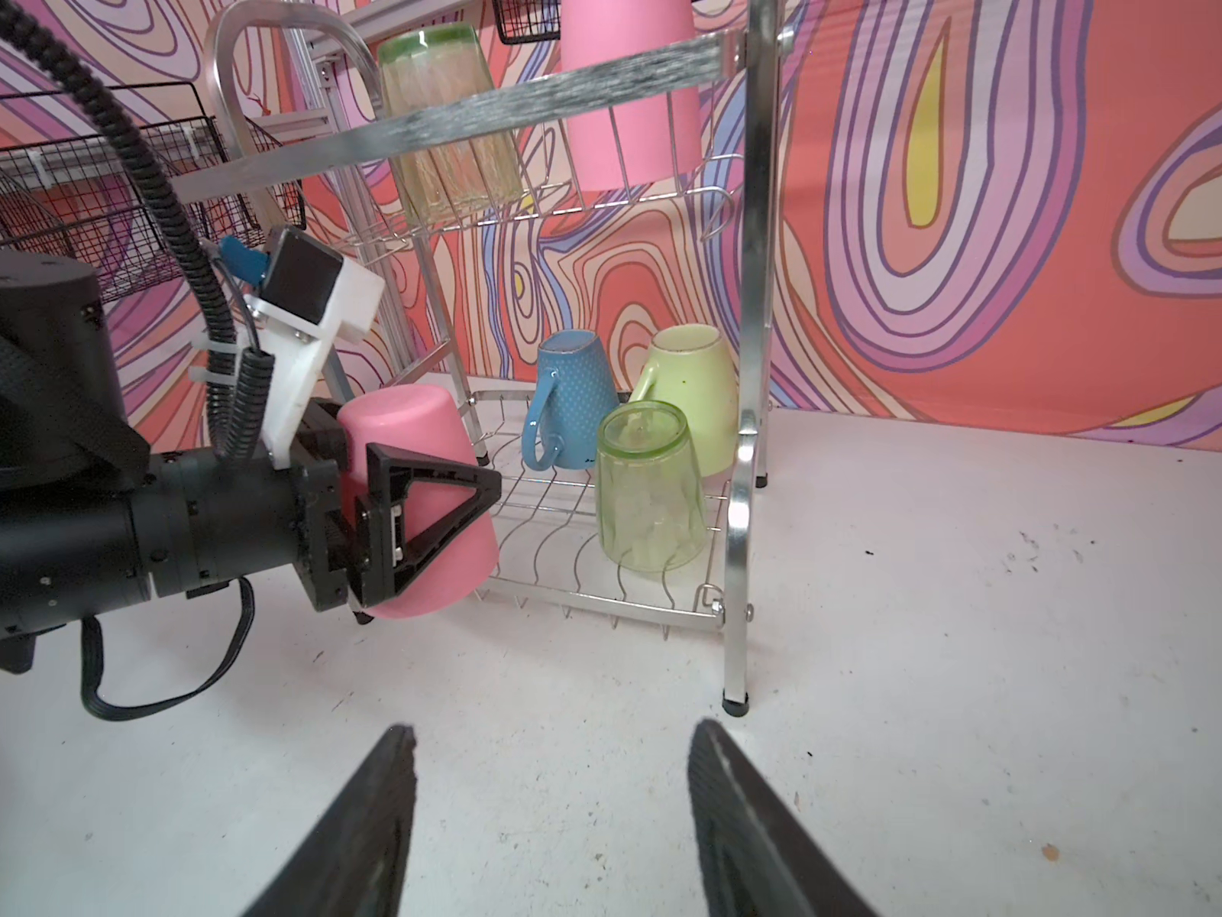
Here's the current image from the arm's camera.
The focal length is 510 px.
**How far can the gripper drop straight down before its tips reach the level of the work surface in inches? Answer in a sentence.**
To bring its tips level with the work surface, the hand must descend 9.0in.

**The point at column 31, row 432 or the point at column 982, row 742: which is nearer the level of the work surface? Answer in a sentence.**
The one that's lower is the point at column 982, row 742.

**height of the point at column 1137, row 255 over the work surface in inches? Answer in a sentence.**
The point at column 1137, row 255 is 5.5in above the work surface.

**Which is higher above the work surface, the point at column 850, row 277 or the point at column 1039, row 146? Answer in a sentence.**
The one that's higher is the point at column 1039, row 146.

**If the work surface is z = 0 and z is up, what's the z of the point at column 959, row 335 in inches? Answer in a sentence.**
Relative to the work surface, the height of the point at column 959, row 335 is 2.9in.

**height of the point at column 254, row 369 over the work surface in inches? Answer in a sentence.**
The point at column 254, row 369 is 10.4in above the work surface.

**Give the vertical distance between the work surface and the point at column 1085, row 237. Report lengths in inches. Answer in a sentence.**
Measured up from the work surface, the point at column 1085, row 237 is at 6.1in.

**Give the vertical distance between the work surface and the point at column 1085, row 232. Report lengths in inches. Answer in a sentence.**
Relative to the work surface, the height of the point at column 1085, row 232 is 6.3in.

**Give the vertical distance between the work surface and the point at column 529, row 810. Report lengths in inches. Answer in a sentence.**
Relative to the work surface, the height of the point at column 529, row 810 is 0.0in.

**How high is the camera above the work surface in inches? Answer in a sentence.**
The lens's height over the work surface is 12.6in.

